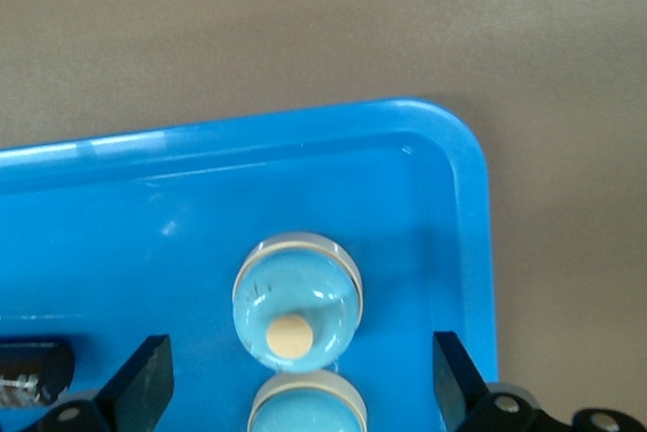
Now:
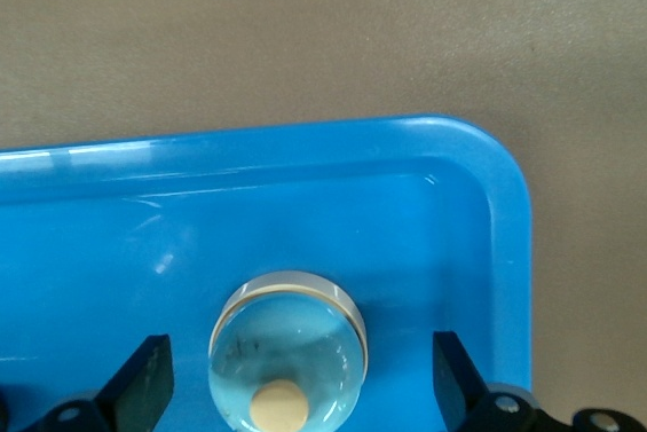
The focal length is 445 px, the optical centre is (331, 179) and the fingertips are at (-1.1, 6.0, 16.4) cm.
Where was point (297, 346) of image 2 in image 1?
[304, 291]
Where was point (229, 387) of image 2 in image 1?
[250, 323]
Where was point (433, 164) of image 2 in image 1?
[408, 138]
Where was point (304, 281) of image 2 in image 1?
[308, 239]
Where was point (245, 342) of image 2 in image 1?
[261, 288]
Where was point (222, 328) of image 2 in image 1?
[243, 277]
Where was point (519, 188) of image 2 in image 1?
[477, 156]
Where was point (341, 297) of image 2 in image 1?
[340, 251]
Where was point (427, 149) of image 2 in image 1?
[402, 126]
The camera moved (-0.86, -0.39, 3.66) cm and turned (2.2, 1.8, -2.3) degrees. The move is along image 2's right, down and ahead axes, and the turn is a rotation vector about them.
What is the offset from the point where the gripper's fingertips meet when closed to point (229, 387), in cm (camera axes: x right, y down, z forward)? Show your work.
In image 1: (250, 323)
Lens distortion: small
Without the rotation = (250, 323) rotated by (-2.2, -1.8, 2.3) degrees = (228, 339)
Parallax in y = 339 - 387 = -48 px
Pixels from centre = 339 - 179 = 160 px
Depth = (focal length * move down - pixels from centre * move ahead) / parallax = (445 * (-0.39) - 160 * 3.66) / (-48) = (-173.55 - 585.6) / (-48) = -759.15 / (-48) = 15.8 cm
Right of the camera = (x - centre x) * depth / focal length = (229 - 331) * 15.8 / 445 = -3.6 cm
Down from the camera = (y - centre y) * depth / focal length = (387 - 179) * 15.8 / 445 = 7.4 cm
From the fingertips = (right, down, depth) - fingertips = (-3.6, 7.4, 15.8) - (-1.1, 6.0, 16.4) = (-2.5, 1.4, -0.6) cm
Would closing now pinch that exact spot? maybe
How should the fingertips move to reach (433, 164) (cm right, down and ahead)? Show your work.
In image 1: (408, 138)
Lens distortion: small
Without the rotation = (408, 138) rotated by (-2.2, -1.8, 2.3) degrees = (395, 158)
Parallax in x = 395 - 433 = -38 px
Pixels from centre = 395 - 331 = 64 px
Depth = (focal length * move right - pixels from centre * move ahead) / parallax = (445 * (-0.86) - 64 * 3.66) / (-38) = (-382.7 - 234.24) / (-38) = -616.94 / (-38) = 16.2 cm
Right of the camera = (x - centre x) * depth / focal length = (433 - 331) * 16.2 / 445 = 3.7 cm
Down from the camera = (y - centre y) * depth / focal length = (164 - 179) * 16.2 / 445 = -0.5 cm
From the fingertips = (right, down, depth) - fingertips = (3.7, -0.5, 16.2) - (-1.1, 6.0, 16.4) = (4.8, -6.5, -0.2) cm
Would closing now pinch that exact spot? no
